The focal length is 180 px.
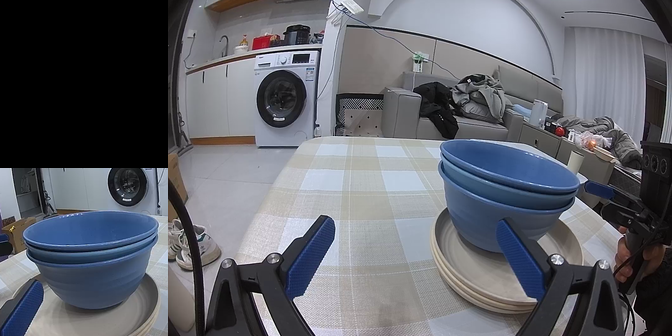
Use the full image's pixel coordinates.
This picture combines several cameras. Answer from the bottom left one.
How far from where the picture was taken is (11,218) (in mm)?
2006

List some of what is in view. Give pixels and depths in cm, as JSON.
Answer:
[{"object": "plates", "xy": [93, 333], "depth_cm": 21.7}]

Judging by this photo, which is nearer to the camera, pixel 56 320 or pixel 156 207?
pixel 56 320

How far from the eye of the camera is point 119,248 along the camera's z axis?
0.168m

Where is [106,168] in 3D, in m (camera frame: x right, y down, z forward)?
(0.265, -1.077, 2.085)

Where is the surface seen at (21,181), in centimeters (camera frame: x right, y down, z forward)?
(-138.8, -145.8, 342.4)

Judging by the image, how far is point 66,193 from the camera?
9.719 ft

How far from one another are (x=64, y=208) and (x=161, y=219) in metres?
2.712

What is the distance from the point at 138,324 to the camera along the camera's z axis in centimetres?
20.8

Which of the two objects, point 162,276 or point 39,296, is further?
point 162,276

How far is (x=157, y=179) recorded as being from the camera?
1.724 m

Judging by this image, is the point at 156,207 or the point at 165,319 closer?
the point at 165,319

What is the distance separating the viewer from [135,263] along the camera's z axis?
0.184 m

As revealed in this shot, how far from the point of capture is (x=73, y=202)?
2.929m

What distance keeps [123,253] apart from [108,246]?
0.019 metres

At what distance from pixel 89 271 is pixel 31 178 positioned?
3.788 meters

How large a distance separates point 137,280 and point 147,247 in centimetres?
5.1

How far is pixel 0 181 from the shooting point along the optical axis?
1.806 metres
